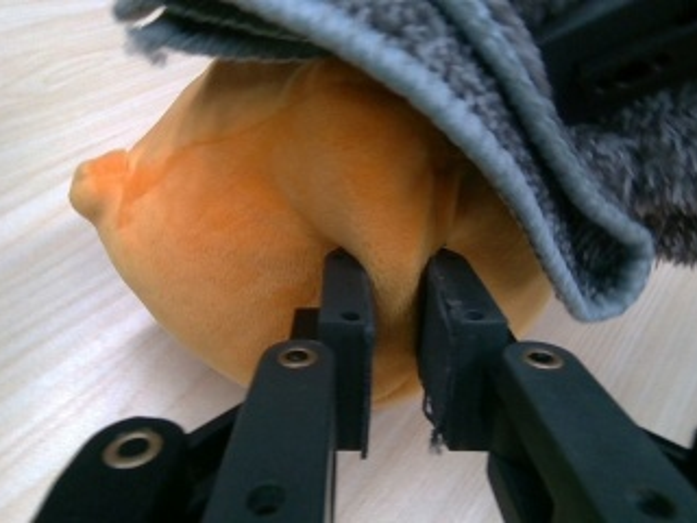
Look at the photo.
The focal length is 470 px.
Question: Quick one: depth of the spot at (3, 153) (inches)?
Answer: ~8.2 inches

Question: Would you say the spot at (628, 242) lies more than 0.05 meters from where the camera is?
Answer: yes

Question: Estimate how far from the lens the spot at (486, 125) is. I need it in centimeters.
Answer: ~7.7 centimeters

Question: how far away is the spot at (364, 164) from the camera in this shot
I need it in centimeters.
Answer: ~9.1 centimeters

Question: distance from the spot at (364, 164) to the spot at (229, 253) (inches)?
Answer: ~1.5 inches

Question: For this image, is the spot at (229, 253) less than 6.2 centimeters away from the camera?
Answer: no

